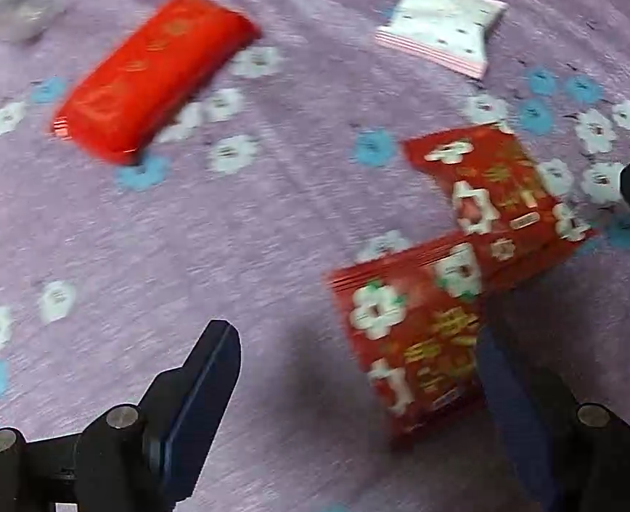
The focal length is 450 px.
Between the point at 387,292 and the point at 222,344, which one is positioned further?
the point at 387,292

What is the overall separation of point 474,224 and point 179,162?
0.426ft

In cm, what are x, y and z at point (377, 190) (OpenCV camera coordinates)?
(2.6, -2.8, 18.7)

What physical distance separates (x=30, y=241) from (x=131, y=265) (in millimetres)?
60

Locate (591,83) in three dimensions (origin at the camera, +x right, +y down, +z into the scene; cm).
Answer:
(15.2, -9.3, 19.9)

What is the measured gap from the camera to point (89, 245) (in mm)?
184

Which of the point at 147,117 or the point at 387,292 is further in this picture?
the point at 147,117

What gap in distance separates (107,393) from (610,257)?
8.88 inches

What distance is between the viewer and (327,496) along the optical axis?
15.0 centimetres

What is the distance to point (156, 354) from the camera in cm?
16.9

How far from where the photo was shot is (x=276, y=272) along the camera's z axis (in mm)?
178

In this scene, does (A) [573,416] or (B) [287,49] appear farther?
(B) [287,49]

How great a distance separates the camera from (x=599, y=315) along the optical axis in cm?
16.4

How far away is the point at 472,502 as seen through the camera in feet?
0.478

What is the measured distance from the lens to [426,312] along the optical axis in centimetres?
15.7

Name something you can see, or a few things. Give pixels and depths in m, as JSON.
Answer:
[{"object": "round table", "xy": [250, 235], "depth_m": 0.183}, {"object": "red snack packet", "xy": [416, 336], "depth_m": 0.155}, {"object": "long red bar", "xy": [153, 71], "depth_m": 0.192}]

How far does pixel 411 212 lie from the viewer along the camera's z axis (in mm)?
183

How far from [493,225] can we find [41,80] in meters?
0.253
